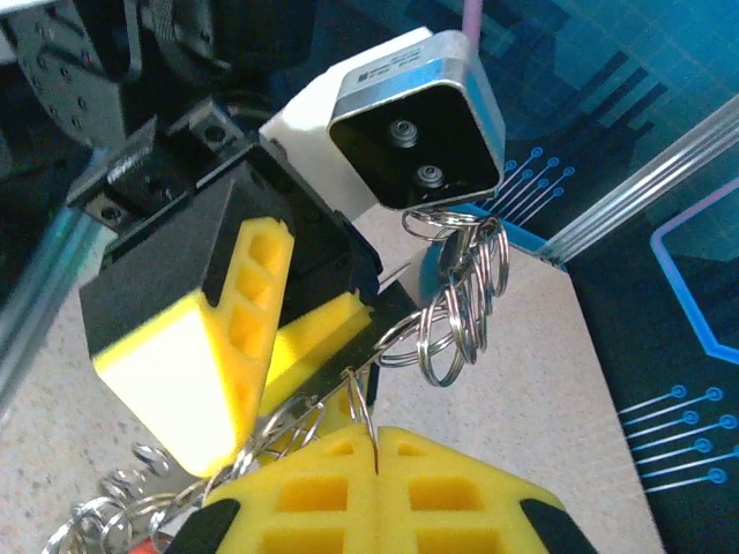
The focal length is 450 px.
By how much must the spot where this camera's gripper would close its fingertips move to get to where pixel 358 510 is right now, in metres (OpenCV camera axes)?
(-0.003, -0.004, -0.032)

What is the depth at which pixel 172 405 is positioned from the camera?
9.8cm

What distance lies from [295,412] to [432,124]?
8.9 centimetres

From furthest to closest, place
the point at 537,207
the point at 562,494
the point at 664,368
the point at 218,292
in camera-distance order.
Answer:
the point at 537,207 → the point at 664,368 → the point at 562,494 → the point at 218,292

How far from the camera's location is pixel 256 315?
109mm

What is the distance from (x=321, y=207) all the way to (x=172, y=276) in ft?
0.184

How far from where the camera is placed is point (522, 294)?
0.709 m

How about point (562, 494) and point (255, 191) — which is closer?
point (255, 191)

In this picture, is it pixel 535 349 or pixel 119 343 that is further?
pixel 535 349

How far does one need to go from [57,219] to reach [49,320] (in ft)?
0.309

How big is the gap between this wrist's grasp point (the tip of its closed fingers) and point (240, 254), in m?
0.055

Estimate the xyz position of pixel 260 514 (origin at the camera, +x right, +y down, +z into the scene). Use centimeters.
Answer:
(-1.5, 3.1, 6.0)

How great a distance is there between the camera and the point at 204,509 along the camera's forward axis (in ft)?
0.202

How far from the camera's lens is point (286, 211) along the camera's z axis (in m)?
0.136

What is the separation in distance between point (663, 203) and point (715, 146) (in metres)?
0.105

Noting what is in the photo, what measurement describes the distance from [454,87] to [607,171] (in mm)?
750

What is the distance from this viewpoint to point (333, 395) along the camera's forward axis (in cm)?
12.9

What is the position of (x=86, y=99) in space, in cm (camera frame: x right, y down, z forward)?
(-12.2, -7.8, 19.2)

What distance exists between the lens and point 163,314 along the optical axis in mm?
98

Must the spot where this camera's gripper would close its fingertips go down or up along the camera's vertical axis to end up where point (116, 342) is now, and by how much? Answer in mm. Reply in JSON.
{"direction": "up", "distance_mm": 21}

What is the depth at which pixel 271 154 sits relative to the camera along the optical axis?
0.431ft

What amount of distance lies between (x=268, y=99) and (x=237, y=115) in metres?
0.026

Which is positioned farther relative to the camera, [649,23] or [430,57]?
[649,23]

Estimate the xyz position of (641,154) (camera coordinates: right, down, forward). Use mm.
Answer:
(434, -205, 719)

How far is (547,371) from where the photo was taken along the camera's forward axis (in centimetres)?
63.3

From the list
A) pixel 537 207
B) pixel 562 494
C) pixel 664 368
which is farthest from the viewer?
pixel 537 207

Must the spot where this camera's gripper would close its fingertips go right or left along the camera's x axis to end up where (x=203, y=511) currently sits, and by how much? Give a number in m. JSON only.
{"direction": "left", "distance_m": 0.024}
